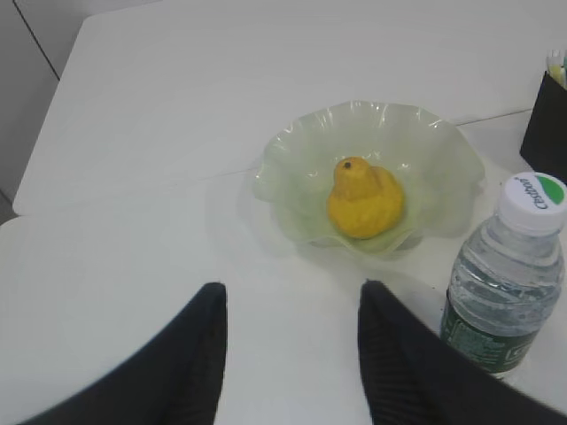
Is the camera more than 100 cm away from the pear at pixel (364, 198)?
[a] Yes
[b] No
[b] No
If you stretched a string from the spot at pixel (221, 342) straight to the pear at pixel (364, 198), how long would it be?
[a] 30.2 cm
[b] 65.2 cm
[a] 30.2 cm
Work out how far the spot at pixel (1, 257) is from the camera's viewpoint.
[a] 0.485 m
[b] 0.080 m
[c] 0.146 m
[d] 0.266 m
[a] 0.485 m
